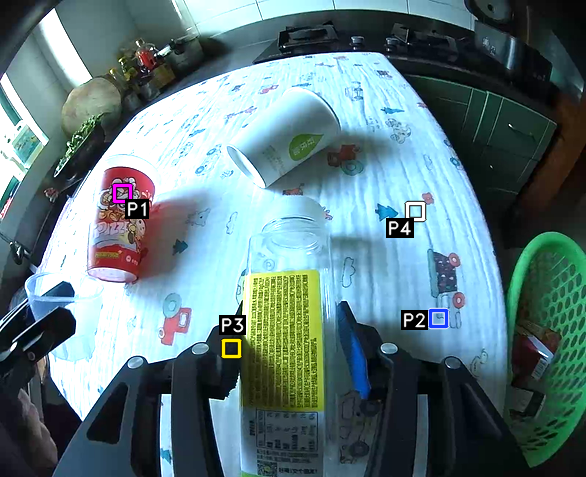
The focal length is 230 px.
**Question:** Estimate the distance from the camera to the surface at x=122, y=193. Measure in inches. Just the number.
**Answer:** 6.7

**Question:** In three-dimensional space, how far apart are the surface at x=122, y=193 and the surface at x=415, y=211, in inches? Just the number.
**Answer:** 10.5

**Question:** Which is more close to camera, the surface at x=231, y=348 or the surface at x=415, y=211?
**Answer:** surface at x=231, y=348

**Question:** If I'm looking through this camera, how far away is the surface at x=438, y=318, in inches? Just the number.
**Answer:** 4.8

